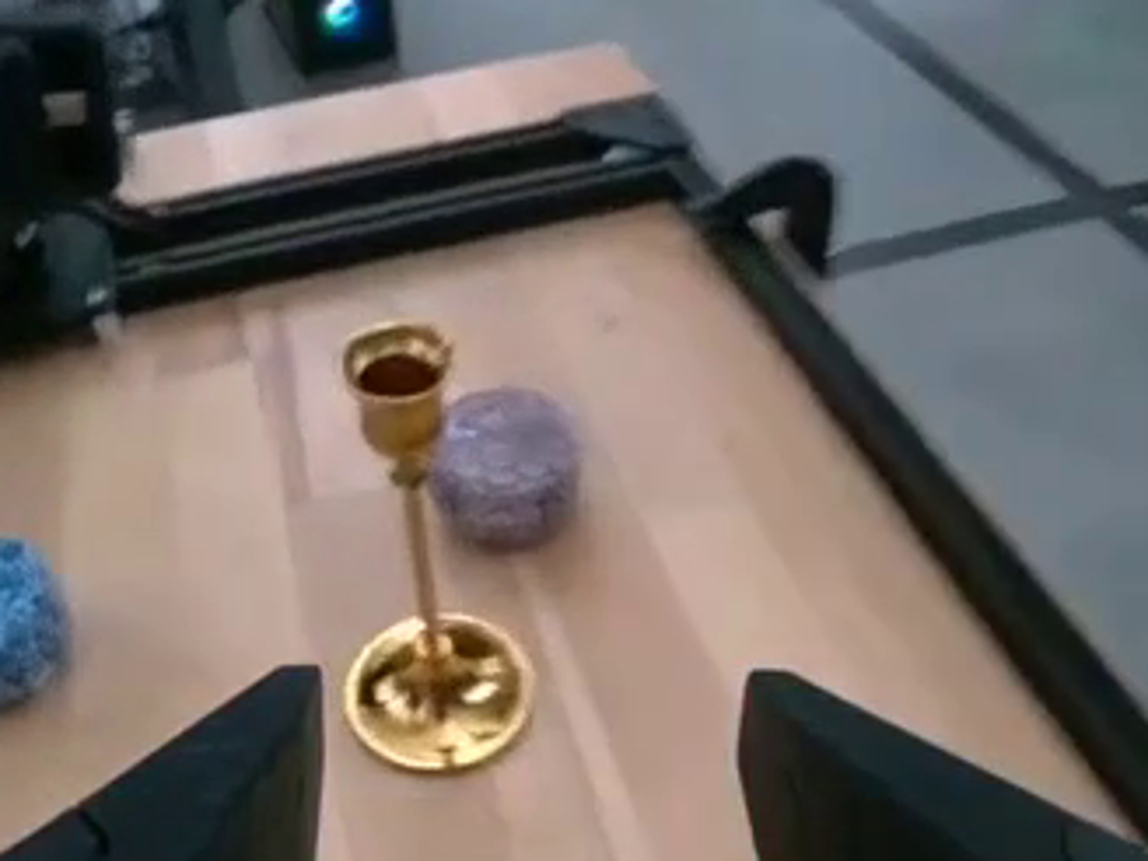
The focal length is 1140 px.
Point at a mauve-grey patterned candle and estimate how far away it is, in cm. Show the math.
Pixel: (502, 481)
Edges: (505, 390), (505, 547)
Size in the image = 547 - 390 = 157 px
True size ≈ 6.4 cm
Depth = focal length · true size / size in the image = 1140 · 6.4 / 157 = 46.5 cm
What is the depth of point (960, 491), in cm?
44.0
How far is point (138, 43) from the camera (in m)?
2.25
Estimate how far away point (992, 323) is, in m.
1.81
